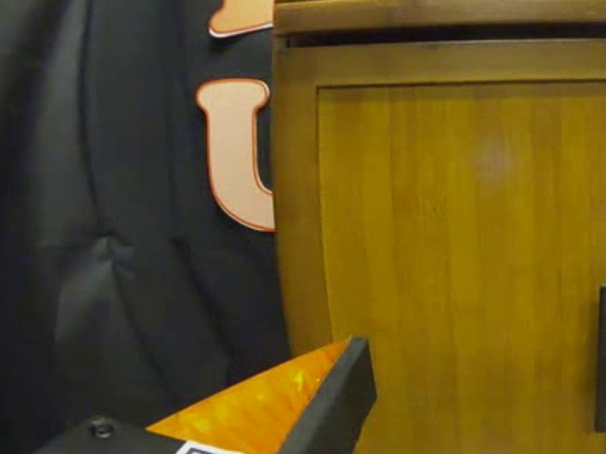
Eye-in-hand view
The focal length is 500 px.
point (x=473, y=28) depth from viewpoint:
11.5 inches
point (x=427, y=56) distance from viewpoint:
12.1 inches
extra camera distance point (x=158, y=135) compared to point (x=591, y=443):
26.6 inches
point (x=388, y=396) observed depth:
14.8 inches
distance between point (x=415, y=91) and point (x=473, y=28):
2.6 inches
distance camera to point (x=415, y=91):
12.5 inches
